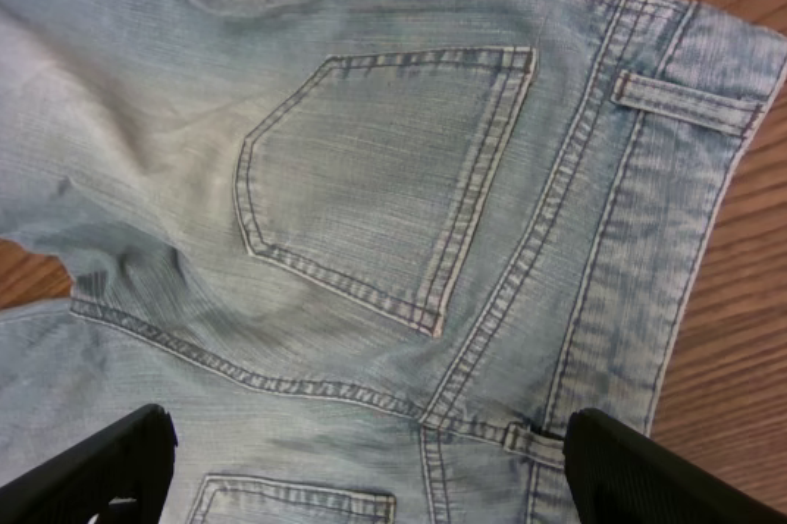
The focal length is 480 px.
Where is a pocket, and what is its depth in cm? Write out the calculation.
Location: (370, 156)
Endpoints: (324, 287), (408, 53)
Size in pixels = sqrt((408 - 324)^2 + (287 - 53)^2) = 249 px
Actual size ≈ 13.3 cm
Distance from the camera = focal length * actual size / size in pixels = 480 * 13.3 / 249 = 25.6 cm
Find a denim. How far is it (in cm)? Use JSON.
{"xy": [367, 198], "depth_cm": 25.5}
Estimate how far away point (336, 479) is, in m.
0.248
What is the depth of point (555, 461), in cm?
21.9
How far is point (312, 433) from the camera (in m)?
0.254
